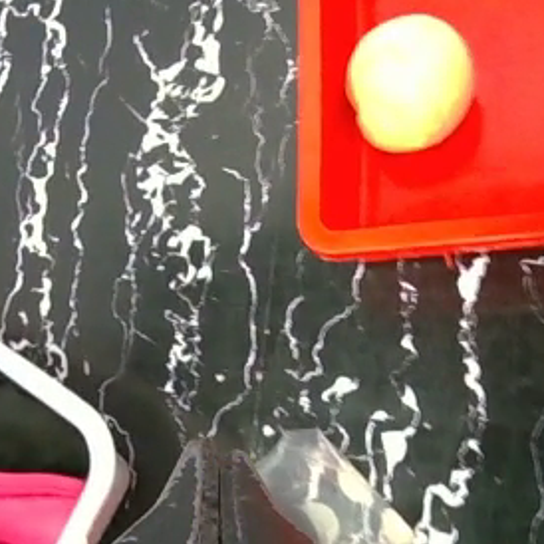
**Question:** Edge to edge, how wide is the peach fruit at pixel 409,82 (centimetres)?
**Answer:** Around 6.9 centimetres.

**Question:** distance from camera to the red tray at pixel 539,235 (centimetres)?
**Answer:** Around 38.2 centimetres.

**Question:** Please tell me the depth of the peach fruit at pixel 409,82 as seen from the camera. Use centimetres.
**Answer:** Around 43.0 centimetres.

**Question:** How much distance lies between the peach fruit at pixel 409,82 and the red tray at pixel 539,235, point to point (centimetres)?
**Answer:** Around 11.7 centimetres.

